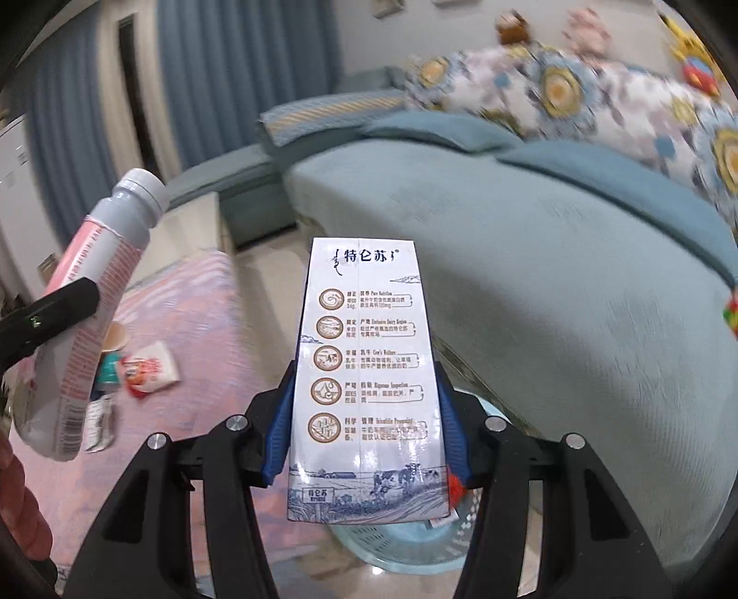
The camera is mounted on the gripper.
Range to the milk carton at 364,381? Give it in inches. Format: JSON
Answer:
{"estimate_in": 4.1}
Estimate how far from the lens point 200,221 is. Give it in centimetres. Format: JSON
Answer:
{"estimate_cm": 73.7}
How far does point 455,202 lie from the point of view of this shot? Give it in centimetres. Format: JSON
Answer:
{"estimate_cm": 48.3}
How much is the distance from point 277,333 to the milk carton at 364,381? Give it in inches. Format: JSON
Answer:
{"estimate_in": 33.4}
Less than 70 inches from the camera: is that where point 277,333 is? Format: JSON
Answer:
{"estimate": true}
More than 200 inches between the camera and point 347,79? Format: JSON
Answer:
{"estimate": false}
